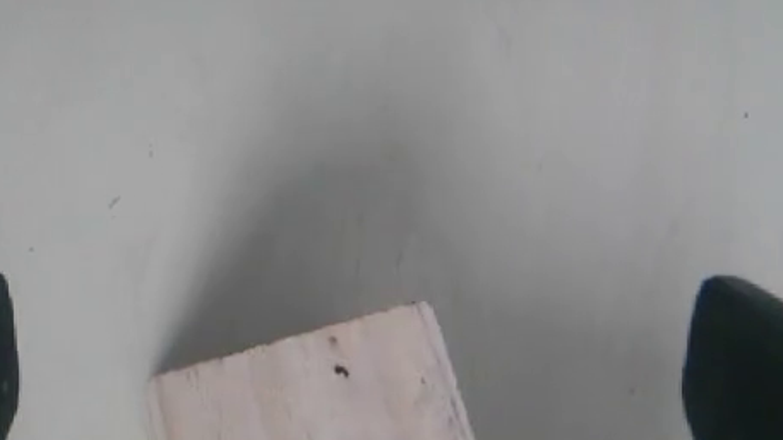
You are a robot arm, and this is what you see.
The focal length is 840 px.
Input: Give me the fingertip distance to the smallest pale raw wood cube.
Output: 6.1 cm.
